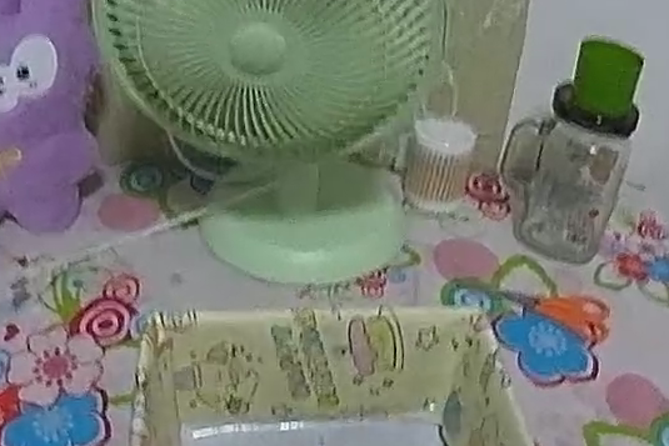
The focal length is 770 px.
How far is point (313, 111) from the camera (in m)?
0.46
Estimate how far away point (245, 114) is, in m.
0.47
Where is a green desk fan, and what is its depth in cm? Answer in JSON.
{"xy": [269, 8], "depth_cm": 41.1}
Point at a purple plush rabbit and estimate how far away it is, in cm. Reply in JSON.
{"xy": [25, 53], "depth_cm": 57.3}
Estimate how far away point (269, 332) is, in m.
0.43
